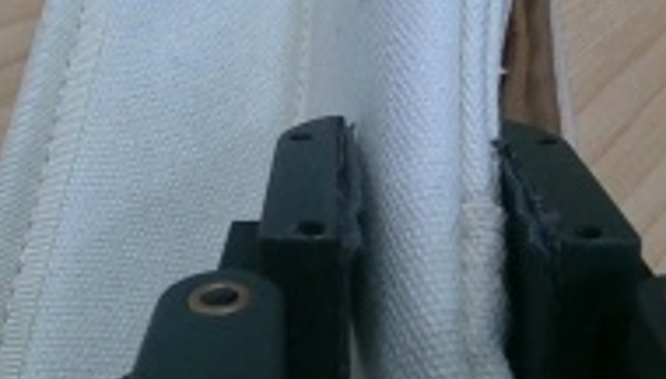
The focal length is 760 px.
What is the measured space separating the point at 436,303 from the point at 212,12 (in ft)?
0.35

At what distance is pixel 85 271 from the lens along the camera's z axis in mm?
140

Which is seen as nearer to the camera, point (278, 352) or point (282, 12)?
point (278, 352)

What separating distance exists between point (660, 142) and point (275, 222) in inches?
5.40

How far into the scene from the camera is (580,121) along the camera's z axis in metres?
0.18

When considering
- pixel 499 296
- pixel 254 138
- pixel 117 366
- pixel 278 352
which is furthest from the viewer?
pixel 254 138

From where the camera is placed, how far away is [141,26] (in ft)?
0.56

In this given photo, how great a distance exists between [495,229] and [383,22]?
37 millimetres

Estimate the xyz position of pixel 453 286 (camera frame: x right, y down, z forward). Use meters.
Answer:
(0.014, 0.011, 0.089)

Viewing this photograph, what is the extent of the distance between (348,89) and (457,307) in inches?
1.90

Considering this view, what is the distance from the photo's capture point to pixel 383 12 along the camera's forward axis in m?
0.11

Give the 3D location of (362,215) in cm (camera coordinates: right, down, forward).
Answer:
(0.4, 0.3, 10.0)

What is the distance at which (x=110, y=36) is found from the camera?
0.553 feet

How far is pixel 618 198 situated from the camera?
6.93 inches

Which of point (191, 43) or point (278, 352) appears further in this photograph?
point (191, 43)

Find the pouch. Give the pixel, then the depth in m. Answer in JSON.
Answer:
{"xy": [271, 40], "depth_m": 0.170}

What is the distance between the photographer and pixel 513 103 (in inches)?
6.90

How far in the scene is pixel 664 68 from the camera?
19.7 centimetres
